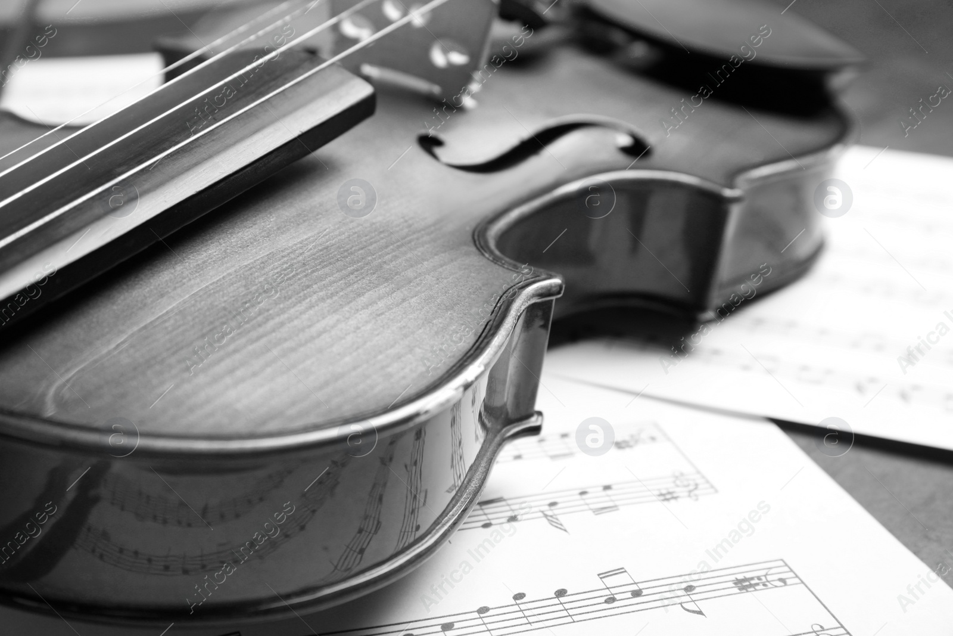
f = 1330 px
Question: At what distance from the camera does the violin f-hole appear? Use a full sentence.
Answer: From the viewpoint of this photo, the violin f-hole is 33.6 centimeters away.

